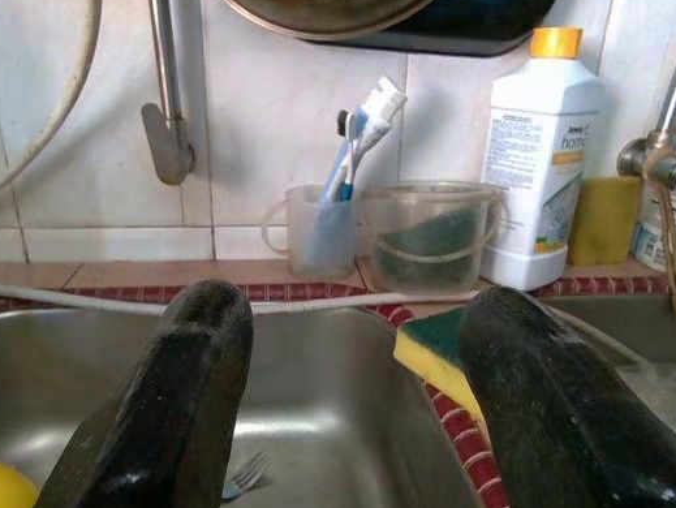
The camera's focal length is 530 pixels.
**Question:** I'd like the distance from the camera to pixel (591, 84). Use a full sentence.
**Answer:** Pixel (591, 84) appears at a camera distance of 17.5 inches.

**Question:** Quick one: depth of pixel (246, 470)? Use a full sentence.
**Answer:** Looking through the camera, pixel (246, 470) is about 18.7 inches away.

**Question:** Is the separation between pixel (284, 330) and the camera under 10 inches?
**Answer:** Nope.

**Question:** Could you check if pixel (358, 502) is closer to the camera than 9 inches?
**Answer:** Nope.

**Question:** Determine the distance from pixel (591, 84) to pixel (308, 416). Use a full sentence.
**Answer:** The distance of pixel (591, 84) from pixel (308, 416) is about 15.4 inches.

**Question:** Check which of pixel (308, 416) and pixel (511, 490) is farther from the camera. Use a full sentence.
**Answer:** In this photo, of pixel (308, 416) and pixel (511, 490), the more distant one is pixel (308, 416).

